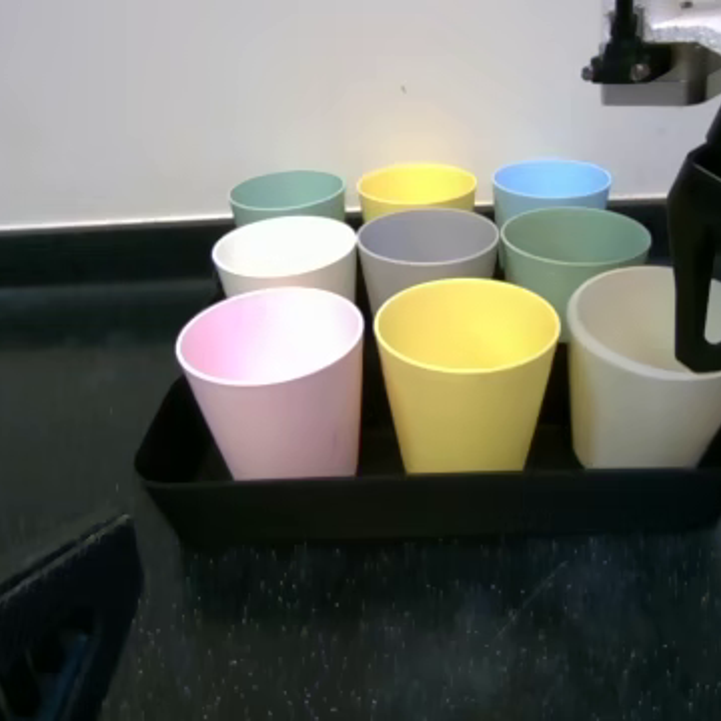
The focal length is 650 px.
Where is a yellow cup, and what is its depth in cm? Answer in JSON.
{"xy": [463, 329], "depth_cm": 30.1}
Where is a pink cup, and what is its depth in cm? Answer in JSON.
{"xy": [273, 343], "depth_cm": 30.6}
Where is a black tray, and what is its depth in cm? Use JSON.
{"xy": [553, 499], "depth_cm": 26.6}
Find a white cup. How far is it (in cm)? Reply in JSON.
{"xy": [281, 251], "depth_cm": 37.0}
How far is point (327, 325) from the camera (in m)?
0.294
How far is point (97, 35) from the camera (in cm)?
42.2
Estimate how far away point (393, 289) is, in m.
0.329
